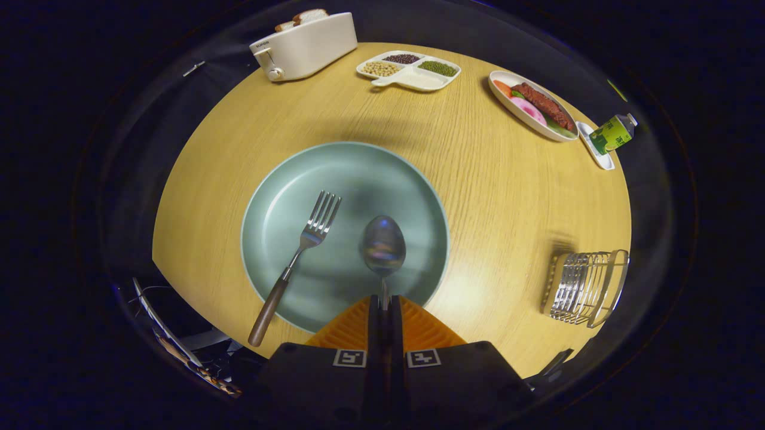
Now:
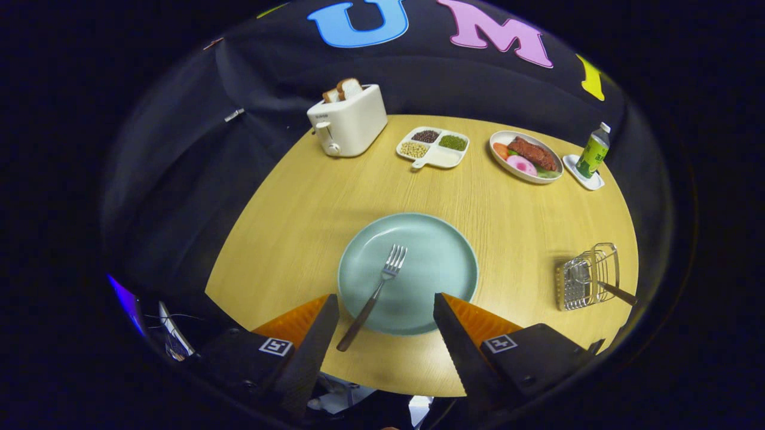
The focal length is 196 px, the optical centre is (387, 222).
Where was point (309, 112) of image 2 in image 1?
[253, 44]
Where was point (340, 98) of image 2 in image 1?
[294, 26]
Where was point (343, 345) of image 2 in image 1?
[255, 338]
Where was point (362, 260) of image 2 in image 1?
[277, 211]
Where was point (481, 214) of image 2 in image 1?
[466, 157]
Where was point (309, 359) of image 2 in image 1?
on the gripper
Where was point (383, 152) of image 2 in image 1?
[340, 73]
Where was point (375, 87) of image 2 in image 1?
[345, 14]
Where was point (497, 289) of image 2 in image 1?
[473, 274]
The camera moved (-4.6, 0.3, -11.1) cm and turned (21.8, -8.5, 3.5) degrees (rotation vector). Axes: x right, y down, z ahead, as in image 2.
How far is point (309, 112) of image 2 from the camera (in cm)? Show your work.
In image 1: (253, 44)
Lens distortion: too large to triangulate
Estimated depth ≈ 36.3 cm
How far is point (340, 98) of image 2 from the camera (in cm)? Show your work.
In image 1: (294, 26)
Lens distortion: too large to triangulate
Estimated depth ≈ 37.2 cm
